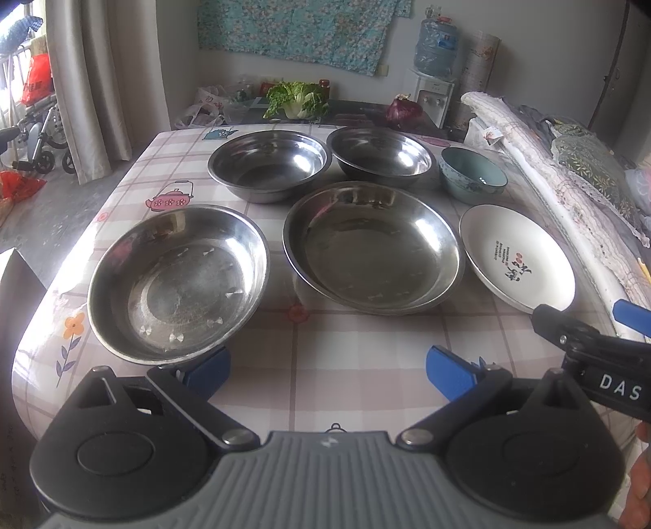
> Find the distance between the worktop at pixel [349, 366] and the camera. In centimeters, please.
25.4 cm
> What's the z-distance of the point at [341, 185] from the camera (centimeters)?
35.5 cm
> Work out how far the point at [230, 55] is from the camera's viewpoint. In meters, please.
1.573 m
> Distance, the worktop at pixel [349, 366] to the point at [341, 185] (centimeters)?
21.2 cm
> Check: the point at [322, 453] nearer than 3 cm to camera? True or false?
False
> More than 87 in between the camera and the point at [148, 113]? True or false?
False
